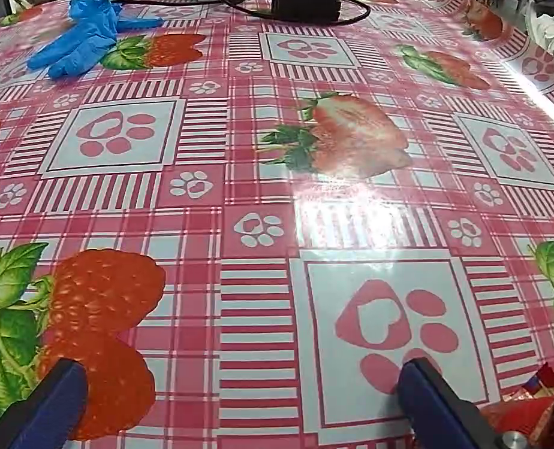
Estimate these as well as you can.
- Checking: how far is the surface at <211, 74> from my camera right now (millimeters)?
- 236 millimeters
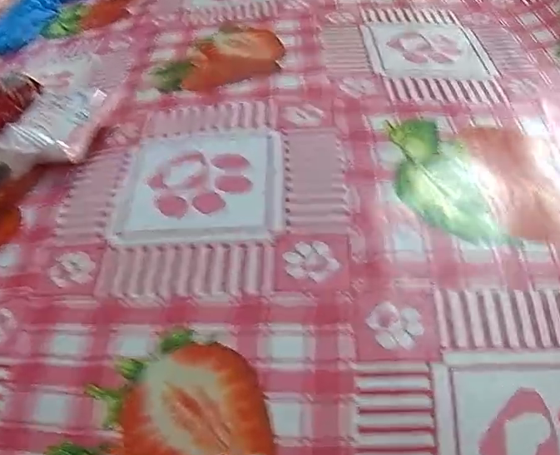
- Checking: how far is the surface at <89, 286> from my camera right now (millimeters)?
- 192 millimeters
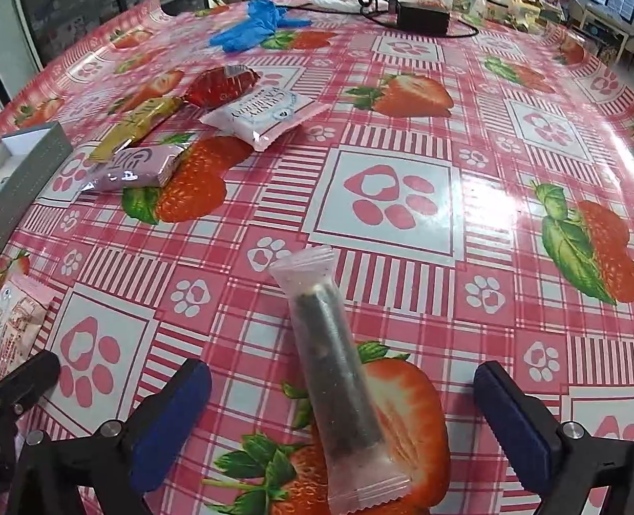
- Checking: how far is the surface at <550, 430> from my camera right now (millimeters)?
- 55 millimeters
